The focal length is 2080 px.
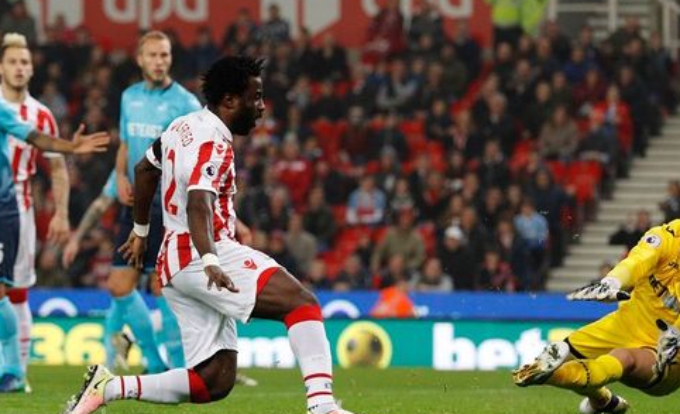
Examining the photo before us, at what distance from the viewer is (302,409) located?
42.8 feet

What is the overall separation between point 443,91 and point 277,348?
769cm

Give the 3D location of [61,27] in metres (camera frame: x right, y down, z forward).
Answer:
(-4.25, -2.74, 31.71)

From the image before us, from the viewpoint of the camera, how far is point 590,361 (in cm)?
1145

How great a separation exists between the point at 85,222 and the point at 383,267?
7966 mm

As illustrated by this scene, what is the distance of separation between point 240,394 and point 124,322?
1.87 meters

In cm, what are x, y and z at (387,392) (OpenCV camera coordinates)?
(35, 137, 1536)

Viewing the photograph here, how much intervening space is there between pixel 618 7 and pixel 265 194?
22.1 feet

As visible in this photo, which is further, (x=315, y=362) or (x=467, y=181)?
(x=467, y=181)

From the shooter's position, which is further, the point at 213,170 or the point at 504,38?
the point at 504,38

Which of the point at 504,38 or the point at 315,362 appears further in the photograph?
the point at 504,38

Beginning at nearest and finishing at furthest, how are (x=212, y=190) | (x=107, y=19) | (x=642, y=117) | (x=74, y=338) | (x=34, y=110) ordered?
(x=212, y=190) < (x=34, y=110) < (x=74, y=338) < (x=642, y=117) < (x=107, y=19)

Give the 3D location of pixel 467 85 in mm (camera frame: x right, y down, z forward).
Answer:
(1786, -1697, 29020)

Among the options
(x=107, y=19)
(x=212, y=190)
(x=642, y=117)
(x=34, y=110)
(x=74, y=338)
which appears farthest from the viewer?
(x=107, y=19)

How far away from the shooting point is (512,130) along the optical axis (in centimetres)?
2747

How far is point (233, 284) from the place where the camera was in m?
10.5

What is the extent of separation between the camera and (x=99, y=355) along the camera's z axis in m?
22.2

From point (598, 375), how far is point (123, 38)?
2274 cm

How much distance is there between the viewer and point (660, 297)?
12.0 m

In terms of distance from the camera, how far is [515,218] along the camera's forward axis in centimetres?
2507

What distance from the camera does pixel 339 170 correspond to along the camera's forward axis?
1098 inches

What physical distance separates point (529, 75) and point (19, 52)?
43.0 feet

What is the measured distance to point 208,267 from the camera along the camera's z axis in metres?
10.3
